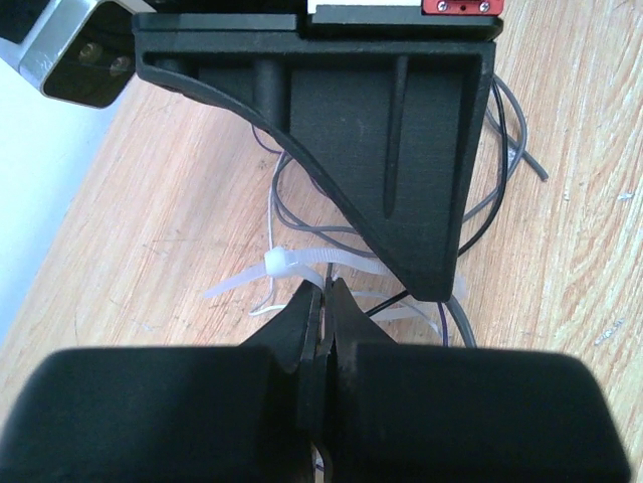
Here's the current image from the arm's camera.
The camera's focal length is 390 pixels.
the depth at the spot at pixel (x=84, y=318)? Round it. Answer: approx. 15 inches
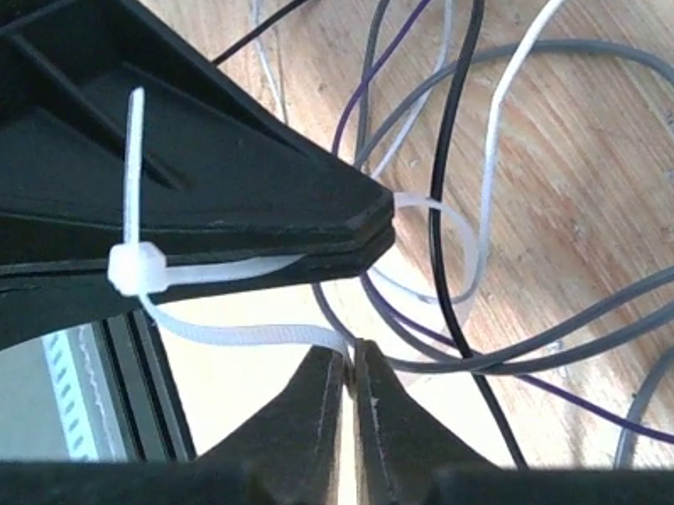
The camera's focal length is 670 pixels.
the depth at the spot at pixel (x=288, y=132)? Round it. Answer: approx. 5 inches
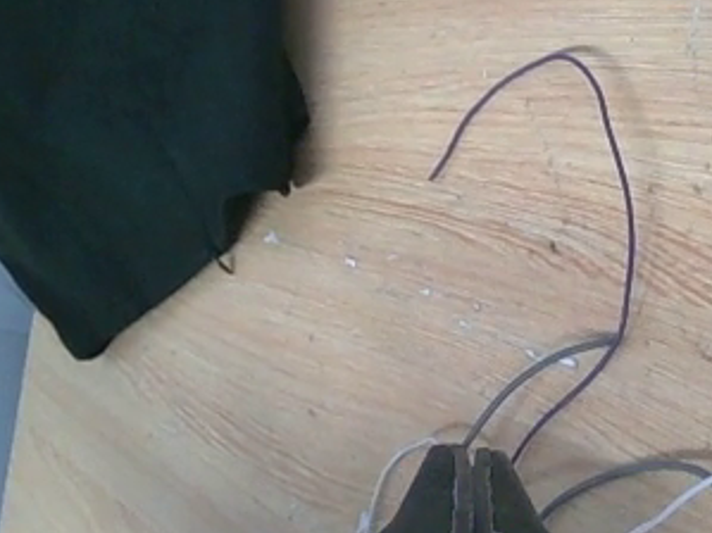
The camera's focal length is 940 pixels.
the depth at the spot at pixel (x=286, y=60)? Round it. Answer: approx. 18 inches
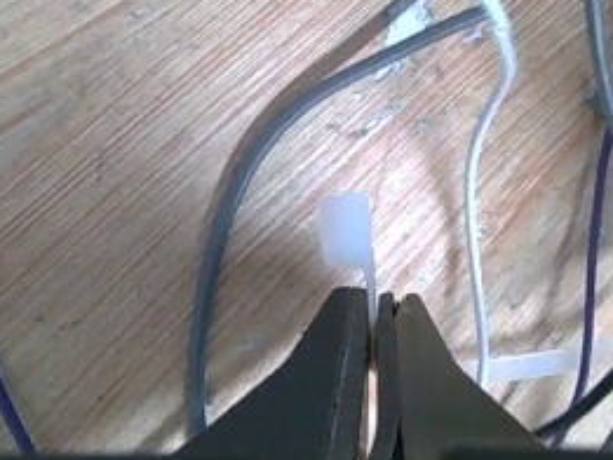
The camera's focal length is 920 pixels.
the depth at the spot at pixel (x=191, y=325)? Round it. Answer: approx. 6 inches
